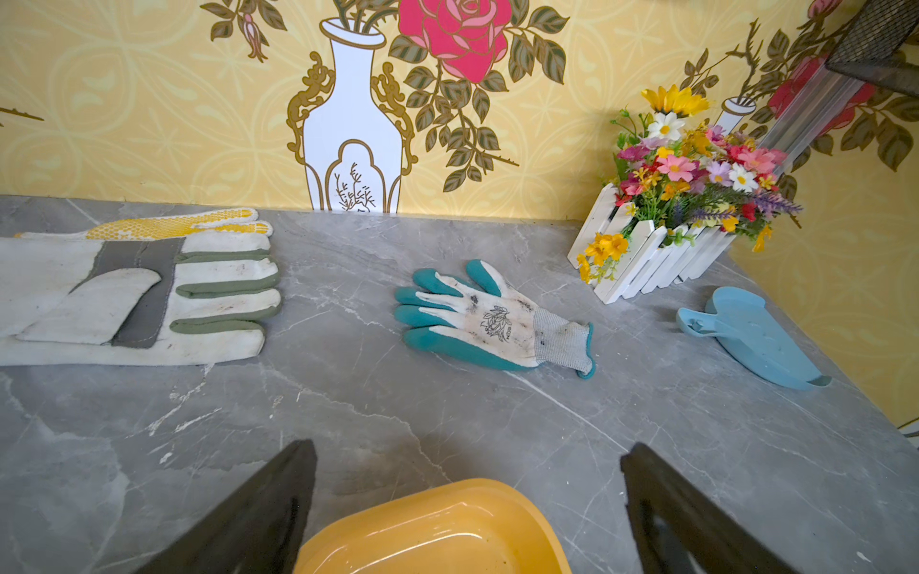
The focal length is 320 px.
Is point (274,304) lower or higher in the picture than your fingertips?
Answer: In the picture, point (274,304) appears higher than the fingertips.
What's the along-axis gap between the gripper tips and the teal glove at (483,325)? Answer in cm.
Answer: 22.8 cm forward.
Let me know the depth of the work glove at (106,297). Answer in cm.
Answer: Roughly 28.8 cm.
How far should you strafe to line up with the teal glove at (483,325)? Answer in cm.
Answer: Probably 2.3 cm to the right.
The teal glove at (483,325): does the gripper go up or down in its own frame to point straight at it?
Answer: You'd move down.
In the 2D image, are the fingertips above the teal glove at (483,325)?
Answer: No.
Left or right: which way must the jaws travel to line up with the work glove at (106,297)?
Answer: From what I can see, left.
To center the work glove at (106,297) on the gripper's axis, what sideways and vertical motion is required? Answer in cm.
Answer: Go 32.0 cm to the left and 5.7 cm down.
